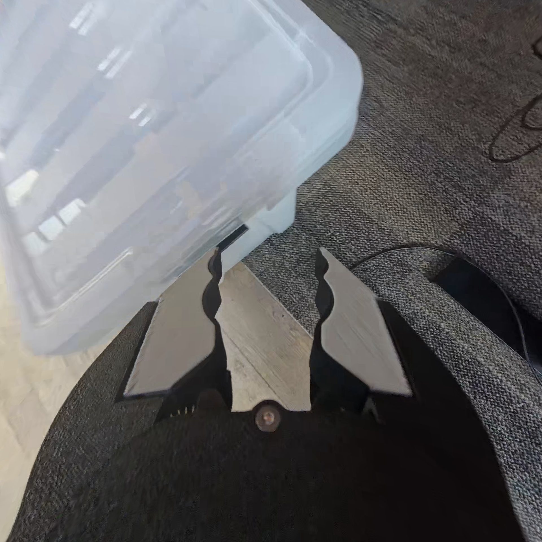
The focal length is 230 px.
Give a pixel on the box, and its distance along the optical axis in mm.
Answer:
(176, 117), 237 mm

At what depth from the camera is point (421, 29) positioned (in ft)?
1.904

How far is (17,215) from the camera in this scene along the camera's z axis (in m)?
0.281

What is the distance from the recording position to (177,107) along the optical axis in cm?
23.7

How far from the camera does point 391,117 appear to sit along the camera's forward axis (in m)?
0.581

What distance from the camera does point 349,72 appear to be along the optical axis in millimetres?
198

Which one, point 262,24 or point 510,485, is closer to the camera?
point 262,24

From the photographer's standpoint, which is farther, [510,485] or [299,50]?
[510,485]

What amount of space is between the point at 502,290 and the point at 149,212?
0.657m

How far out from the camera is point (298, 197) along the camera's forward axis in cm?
62.1

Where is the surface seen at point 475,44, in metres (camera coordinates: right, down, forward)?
(0.492, -0.544, 0.547)

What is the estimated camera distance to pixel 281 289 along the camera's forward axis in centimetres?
60.8

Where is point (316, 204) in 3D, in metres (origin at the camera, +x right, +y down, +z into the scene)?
(0.120, -0.178, 0.608)

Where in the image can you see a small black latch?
(234,233)

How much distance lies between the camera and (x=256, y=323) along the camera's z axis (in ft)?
2.023

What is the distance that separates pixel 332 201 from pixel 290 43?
16.29 inches

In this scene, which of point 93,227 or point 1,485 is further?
point 1,485

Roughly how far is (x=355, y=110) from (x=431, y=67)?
1.972ft

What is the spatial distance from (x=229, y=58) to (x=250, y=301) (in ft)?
1.631

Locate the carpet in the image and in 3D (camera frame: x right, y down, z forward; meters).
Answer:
(410, 146), at (0.347, -0.308, 0.564)
